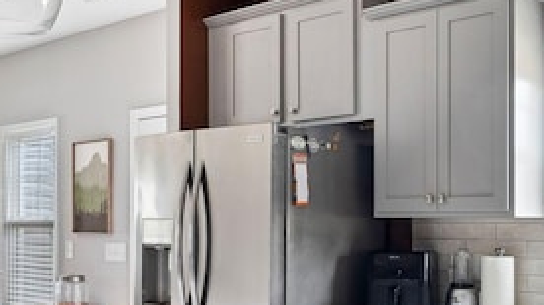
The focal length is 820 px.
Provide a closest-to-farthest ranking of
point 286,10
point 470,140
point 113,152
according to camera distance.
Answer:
1. point 470,140
2. point 286,10
3. point 113,152

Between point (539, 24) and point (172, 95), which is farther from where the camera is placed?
point (172, 95)

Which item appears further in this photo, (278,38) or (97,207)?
(97,207)

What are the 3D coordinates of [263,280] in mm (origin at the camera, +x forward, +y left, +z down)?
(3414, 37, 540)

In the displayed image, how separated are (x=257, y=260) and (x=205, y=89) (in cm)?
128

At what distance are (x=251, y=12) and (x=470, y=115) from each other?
1328 millimetres

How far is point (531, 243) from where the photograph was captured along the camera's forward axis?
3468 mm

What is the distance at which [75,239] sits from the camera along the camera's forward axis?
19.7ft

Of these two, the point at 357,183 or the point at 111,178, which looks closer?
the point at 357,183

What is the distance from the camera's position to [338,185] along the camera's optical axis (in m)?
3.67

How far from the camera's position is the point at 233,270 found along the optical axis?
11.6 feet

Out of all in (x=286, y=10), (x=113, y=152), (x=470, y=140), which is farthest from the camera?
(x=113, y=152)

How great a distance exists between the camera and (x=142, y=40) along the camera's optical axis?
555 centimetres

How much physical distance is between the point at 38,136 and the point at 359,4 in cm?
356

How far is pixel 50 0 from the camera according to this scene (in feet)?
7.15

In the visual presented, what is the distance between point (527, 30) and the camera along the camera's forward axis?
3.32 m

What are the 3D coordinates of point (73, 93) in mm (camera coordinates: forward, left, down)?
(6114, 1460, -430)

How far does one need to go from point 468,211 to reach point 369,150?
70 cm

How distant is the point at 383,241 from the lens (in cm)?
391

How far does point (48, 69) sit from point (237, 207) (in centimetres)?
336

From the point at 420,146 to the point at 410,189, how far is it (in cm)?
19

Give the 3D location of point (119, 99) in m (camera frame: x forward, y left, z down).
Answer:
(5.70, 1.05, -0.36)

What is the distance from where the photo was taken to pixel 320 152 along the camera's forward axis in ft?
11.8
